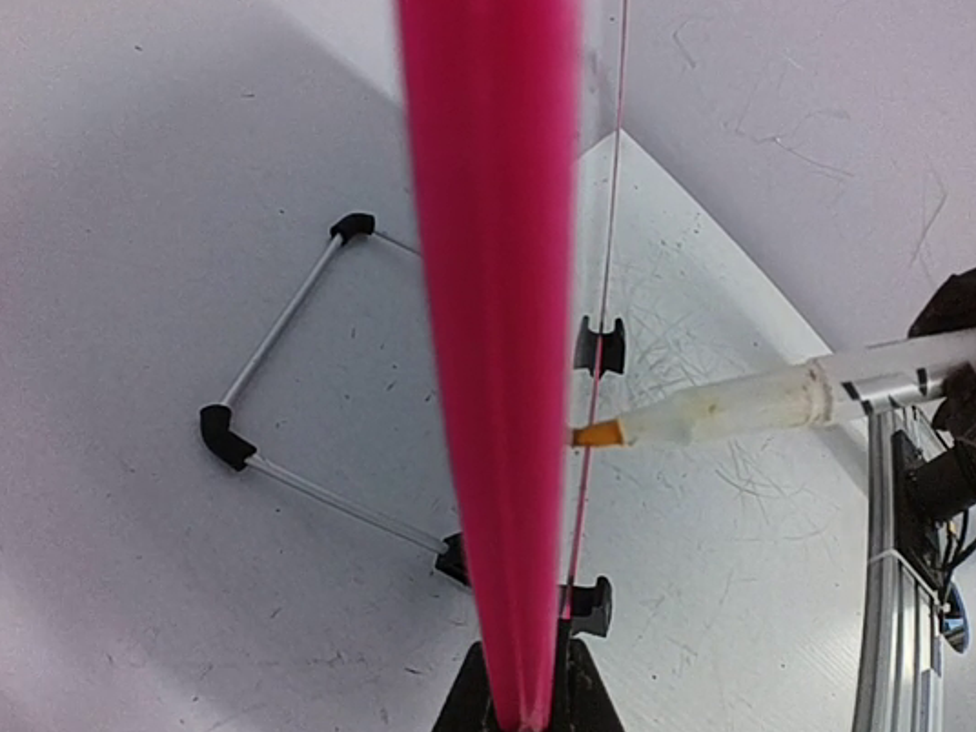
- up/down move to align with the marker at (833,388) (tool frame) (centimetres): up 4.8
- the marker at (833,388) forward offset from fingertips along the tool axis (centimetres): 0.7
